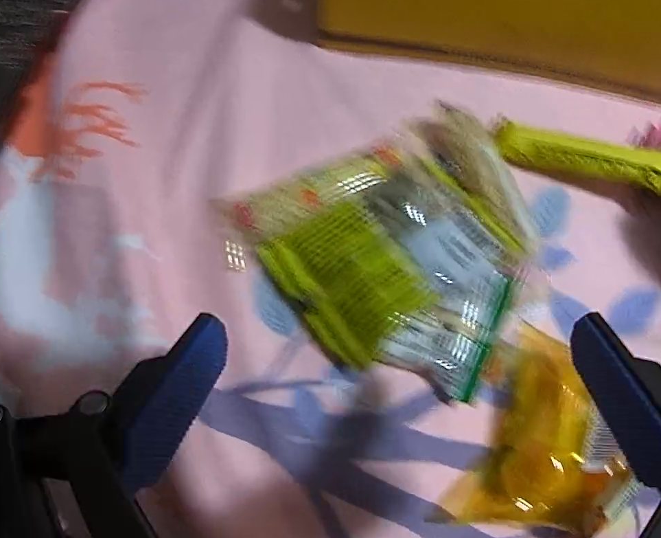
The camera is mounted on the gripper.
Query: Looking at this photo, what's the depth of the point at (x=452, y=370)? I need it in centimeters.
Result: 19.9 cm
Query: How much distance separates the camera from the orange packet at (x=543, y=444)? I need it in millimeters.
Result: 167 mm
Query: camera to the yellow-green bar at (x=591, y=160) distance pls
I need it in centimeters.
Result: 22.1 cm
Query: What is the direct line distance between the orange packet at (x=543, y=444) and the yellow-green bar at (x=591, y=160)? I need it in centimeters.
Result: 17.4 cm
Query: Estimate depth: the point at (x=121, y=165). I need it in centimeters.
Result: 23.6 cm
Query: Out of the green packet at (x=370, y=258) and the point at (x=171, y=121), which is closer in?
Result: the green packet at (x=370, y=258)
